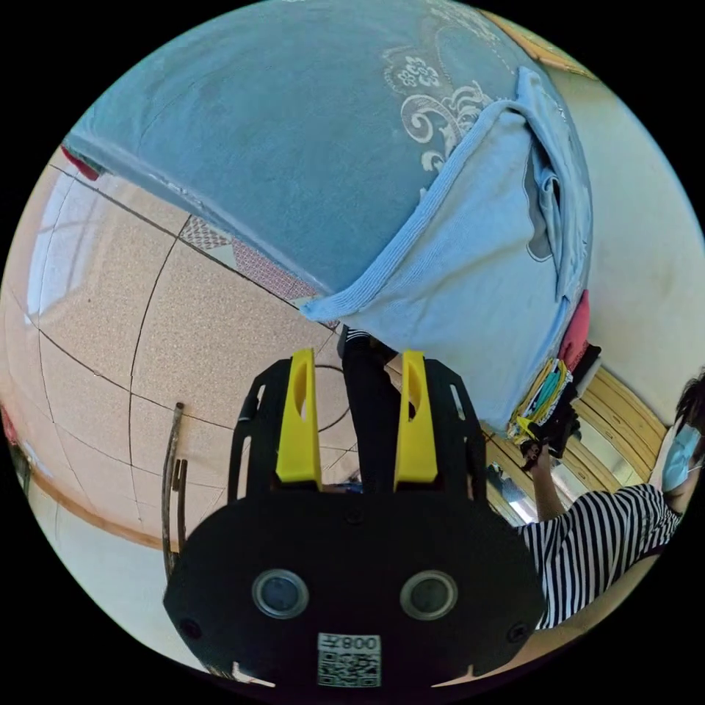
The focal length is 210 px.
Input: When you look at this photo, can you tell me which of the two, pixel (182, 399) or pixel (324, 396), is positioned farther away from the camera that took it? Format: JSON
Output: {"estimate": "pixel (324, 396)"}
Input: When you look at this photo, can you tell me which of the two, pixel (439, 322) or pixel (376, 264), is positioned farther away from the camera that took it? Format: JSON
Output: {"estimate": "pixel (439, 322)"}
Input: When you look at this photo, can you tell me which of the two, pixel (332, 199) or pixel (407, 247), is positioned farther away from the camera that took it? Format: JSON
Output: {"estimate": "pixel (407, 247)"}
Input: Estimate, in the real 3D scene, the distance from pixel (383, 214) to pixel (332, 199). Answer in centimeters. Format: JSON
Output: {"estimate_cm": 3.4}
